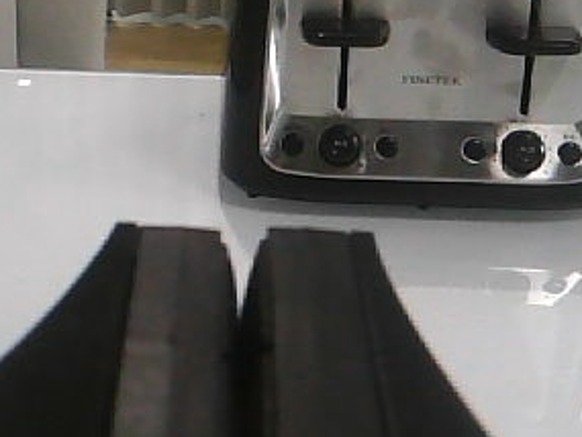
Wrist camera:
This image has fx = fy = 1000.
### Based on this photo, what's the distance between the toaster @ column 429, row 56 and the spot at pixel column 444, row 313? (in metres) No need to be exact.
~0.17 metres

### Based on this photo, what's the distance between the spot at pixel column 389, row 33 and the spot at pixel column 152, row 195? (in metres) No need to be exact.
~0.19 metres

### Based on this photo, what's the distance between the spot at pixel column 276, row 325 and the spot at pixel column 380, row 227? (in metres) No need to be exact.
~0.55 metres

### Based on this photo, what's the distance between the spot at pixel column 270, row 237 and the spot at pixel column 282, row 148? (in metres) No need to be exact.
~0.53 metres

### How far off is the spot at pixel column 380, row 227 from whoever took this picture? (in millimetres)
~644 millimetres

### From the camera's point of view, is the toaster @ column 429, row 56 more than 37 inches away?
no

